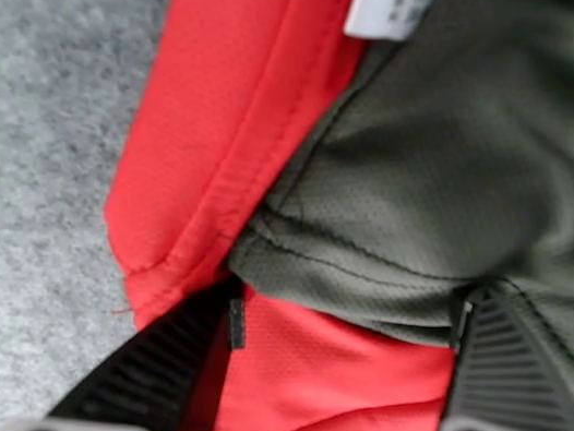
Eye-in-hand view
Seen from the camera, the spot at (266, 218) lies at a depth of 11.2 cm.
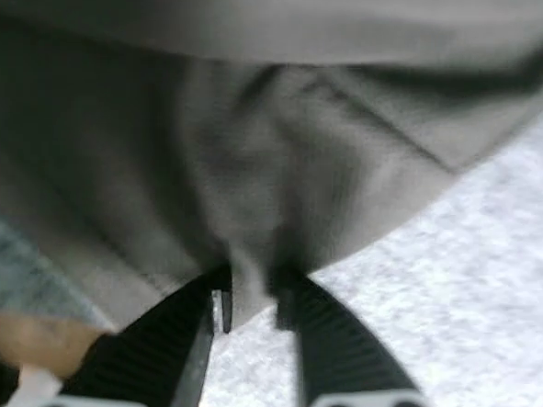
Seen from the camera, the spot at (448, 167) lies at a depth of 10.7 cm.
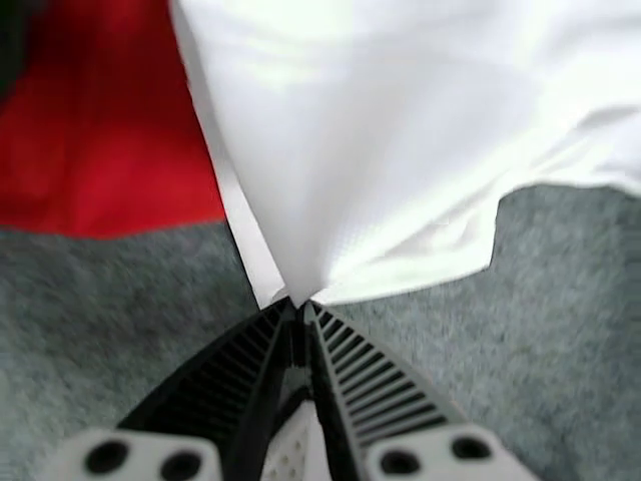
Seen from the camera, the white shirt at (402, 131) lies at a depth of 17.0 cm.
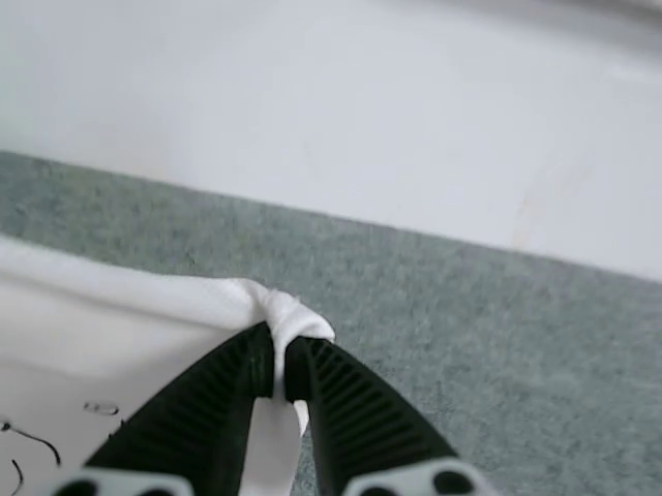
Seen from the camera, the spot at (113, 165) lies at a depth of 44.1 cm.
